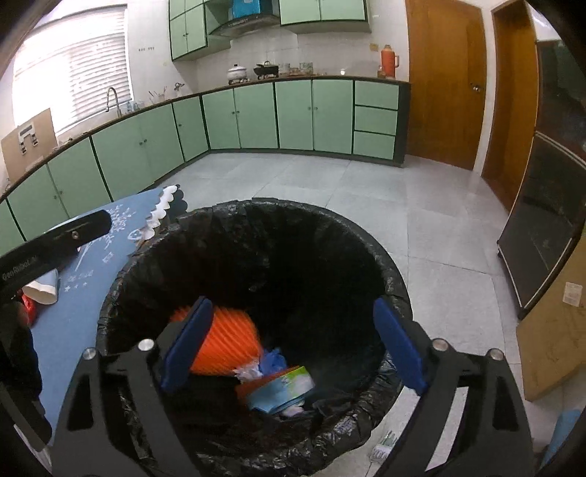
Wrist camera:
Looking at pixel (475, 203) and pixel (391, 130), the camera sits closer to pixel (475, 203).
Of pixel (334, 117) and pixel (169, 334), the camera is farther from pixel (334, 117).
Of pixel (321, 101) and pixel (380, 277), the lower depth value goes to pixel (380, 277).
